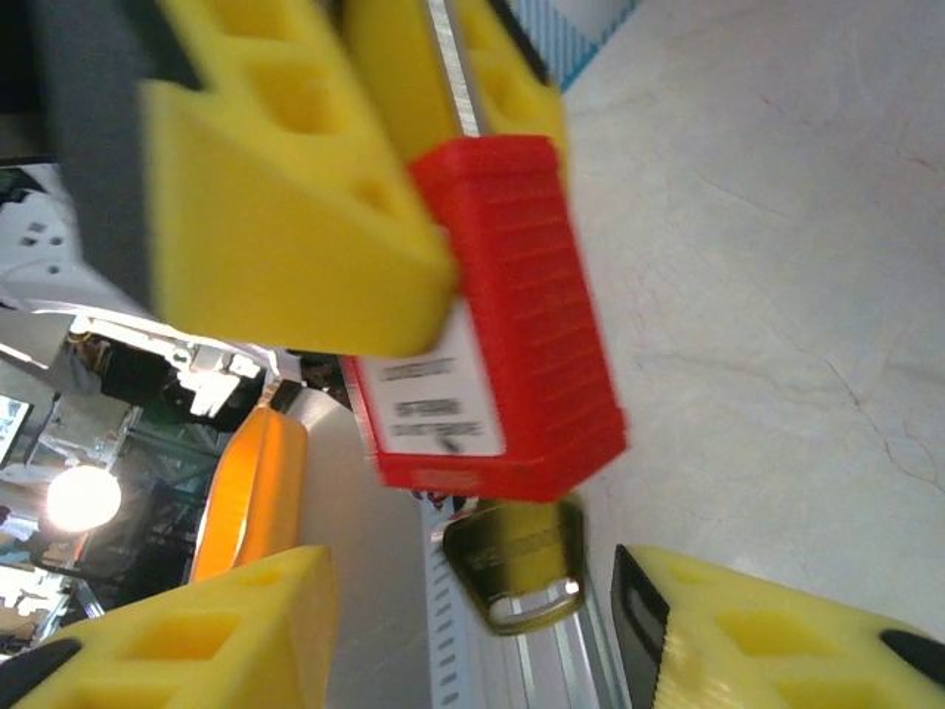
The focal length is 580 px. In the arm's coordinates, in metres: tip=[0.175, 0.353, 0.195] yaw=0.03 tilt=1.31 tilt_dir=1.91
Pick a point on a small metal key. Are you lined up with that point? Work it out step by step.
Small metal key: at (513, 569)
Going straight down, the gripper lands at: (474, 575)
Gap right in the picture: about 0.006 m
Gap up in the picture: about 0.000 m
Picture right, in the arm's axes = (cos(yaw), sin(yaw)) = (cos(0.03), sin(0.03)) = (1.000, 0.030)
Picture up, in the arm's axes = (-sin(yaw), cos(yaw)) = (-0.030, 1.000)
Move = gap right * picture right + gap up * picture up = 0.006 * (1.000, 0.030) + 0.000 * (-0.030, 1.000) = (0.006, 0.000) m
Target = tip + move = (0.175, 0.353) + (0.006, 0.000) = (0.181, 0.353) m
Distance to move = sqrt(0.006^2 + 0.000^2) = 0.006 m
Lined up (within 0.02 m)? 0.006 < 0.02, so yes
